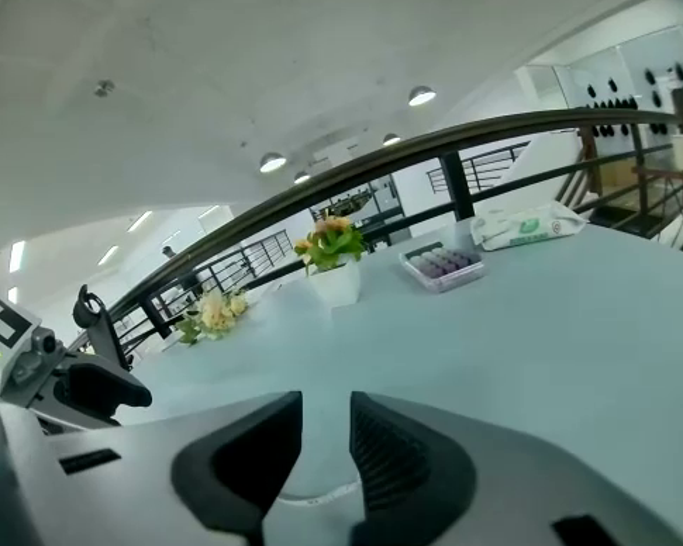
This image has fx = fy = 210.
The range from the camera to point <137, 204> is 6.9 ft.
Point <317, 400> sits 0.6 ft from the camera.
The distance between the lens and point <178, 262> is 2.3 ft.
